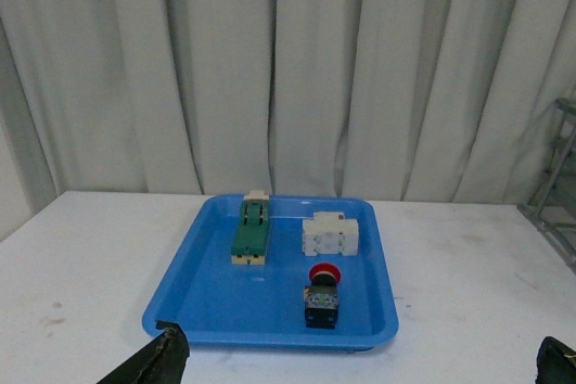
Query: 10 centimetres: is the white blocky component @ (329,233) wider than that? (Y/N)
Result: N
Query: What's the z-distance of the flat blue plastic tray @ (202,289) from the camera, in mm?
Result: 533
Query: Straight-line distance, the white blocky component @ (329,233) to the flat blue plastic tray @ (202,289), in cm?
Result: 18
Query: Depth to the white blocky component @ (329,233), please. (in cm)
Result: 59
